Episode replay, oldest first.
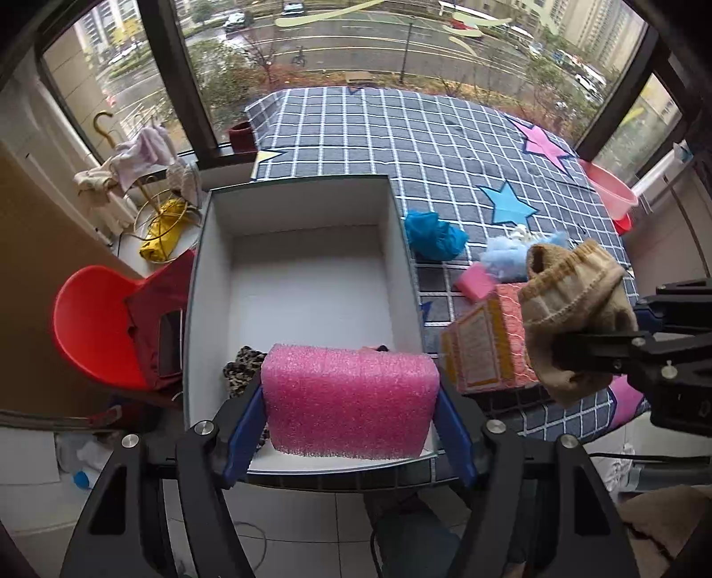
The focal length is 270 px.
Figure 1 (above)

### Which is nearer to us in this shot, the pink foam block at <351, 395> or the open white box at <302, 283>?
pink foam block

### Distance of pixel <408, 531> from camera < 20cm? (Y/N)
N

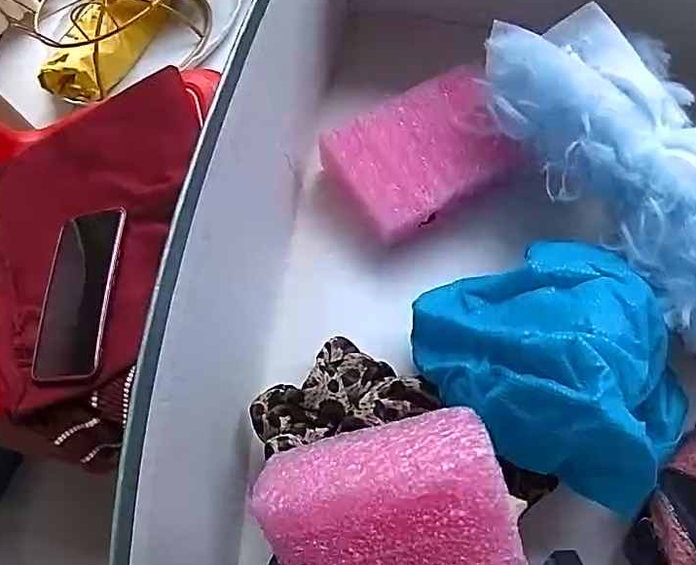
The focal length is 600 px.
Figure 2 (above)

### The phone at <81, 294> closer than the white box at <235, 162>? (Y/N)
N

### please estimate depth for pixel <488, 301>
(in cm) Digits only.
17.6

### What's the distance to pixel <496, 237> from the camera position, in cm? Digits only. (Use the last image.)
21.8

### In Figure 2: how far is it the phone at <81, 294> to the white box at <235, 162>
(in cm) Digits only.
39.7

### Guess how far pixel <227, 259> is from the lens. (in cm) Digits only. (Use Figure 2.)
15.8

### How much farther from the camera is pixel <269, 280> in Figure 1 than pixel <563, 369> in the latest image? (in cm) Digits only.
18.6

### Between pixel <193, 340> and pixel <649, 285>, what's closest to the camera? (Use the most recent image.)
pixel <193, 340>

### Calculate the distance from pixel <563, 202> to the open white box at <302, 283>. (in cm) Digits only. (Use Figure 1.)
54.7

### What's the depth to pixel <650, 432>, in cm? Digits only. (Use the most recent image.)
15.3

